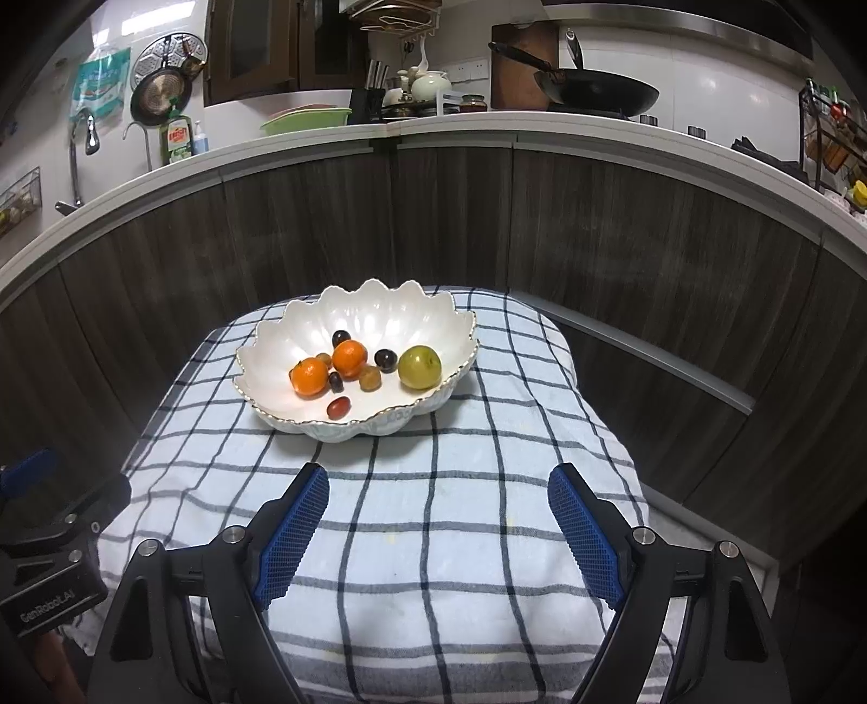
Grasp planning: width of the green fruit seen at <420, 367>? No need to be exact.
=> 47 millimetres
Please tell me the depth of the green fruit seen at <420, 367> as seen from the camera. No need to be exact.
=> 353 millimetres
